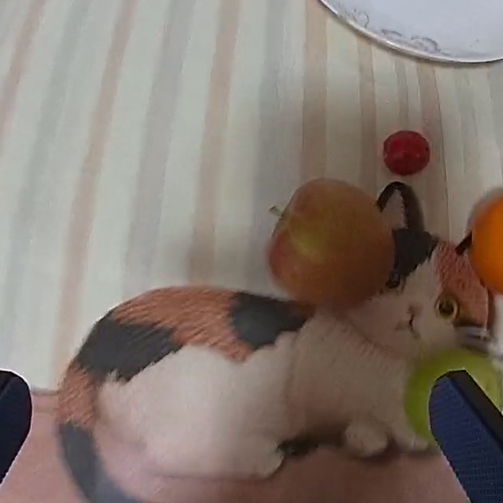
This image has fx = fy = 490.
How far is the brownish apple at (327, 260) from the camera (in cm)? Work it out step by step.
Physical size: about 6.4 cm
Edges: (310, 302), (358, 188)
Size in the image = sqrt((358 - 310)^2 + (302 - 188)^2) = 124 px
Depth = focal length * physical size / size in the image = 490 * 6.4 / 124 = 25.3 cm
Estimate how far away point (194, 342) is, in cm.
25.7
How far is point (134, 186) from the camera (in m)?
0.284
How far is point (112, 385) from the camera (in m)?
0.253
